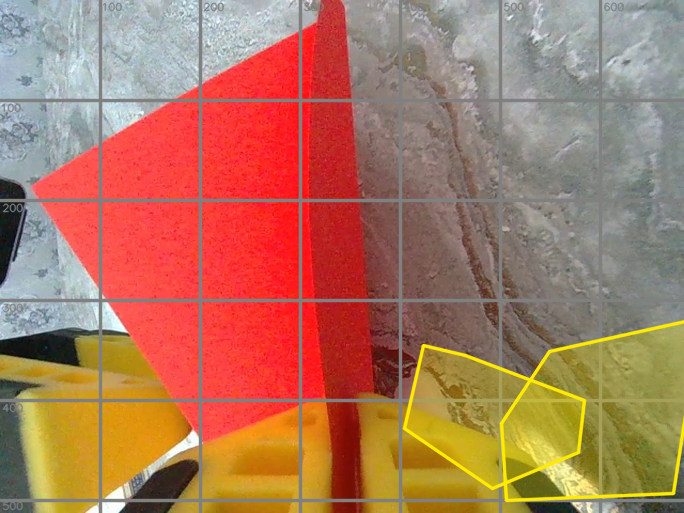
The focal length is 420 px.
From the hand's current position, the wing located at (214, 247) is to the left.
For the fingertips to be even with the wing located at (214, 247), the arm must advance 21 mm.
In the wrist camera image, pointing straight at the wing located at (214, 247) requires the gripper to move up.
